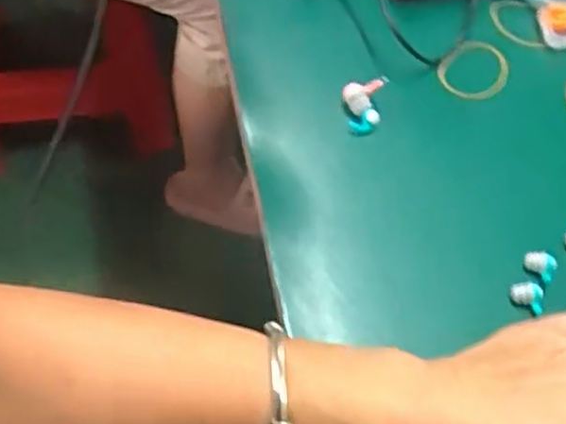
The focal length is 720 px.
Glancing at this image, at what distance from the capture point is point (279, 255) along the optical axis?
0.37 m

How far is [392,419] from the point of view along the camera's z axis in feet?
0.87

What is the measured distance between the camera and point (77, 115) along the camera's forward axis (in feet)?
4.03

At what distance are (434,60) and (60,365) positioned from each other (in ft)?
1.00

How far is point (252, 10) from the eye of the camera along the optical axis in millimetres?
508

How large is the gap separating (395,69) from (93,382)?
0.909 ft

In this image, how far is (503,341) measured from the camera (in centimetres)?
29.8

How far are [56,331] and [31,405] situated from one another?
0.03m

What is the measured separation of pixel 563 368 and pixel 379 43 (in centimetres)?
25.3

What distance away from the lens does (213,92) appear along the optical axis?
961 millimetres

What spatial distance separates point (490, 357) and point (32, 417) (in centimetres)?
18.3

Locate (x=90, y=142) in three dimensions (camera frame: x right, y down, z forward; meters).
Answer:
(-0.335, -0.119, 1.258)

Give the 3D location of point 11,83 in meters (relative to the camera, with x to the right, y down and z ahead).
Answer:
(-0.429, -0.201, 1.154)

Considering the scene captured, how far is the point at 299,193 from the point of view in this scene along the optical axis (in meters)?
0.39

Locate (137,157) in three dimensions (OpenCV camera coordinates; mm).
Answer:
(-253, -93, 1257)

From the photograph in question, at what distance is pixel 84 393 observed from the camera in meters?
0.27

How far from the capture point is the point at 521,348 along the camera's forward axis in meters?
0.29
